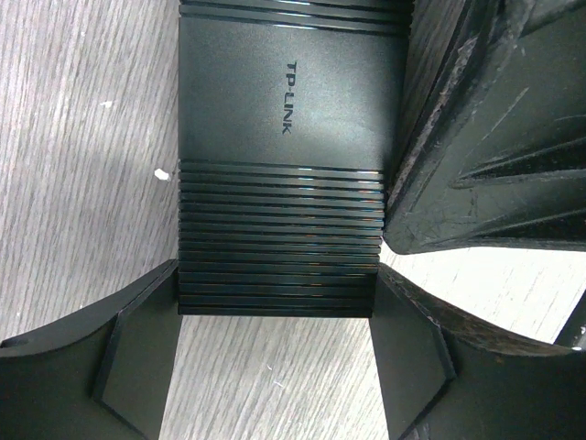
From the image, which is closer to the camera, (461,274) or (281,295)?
(281,295)

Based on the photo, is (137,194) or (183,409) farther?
(183,409)

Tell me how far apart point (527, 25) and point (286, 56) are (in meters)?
0.059

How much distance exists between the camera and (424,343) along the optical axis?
3.47 inches

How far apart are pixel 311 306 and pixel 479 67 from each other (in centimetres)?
8.4

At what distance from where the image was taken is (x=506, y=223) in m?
0.112

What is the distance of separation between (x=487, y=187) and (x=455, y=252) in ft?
0.217

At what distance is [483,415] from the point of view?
6.4cm

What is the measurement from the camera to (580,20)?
0.242ft

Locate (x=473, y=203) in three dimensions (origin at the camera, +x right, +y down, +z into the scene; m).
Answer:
(0.050, -0.005, 0.110)

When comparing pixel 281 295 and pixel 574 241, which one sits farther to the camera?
pixel 281 295

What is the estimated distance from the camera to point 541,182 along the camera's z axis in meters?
0.100

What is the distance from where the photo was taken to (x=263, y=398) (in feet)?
0.567

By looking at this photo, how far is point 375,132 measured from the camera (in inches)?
4.70

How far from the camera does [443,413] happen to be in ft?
0.256

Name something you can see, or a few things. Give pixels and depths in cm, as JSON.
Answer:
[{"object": "switch", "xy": [286, 92], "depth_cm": 11.3}]

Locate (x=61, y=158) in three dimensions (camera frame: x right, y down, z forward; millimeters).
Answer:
(-80, -21, 133)

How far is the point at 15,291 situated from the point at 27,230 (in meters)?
0.025
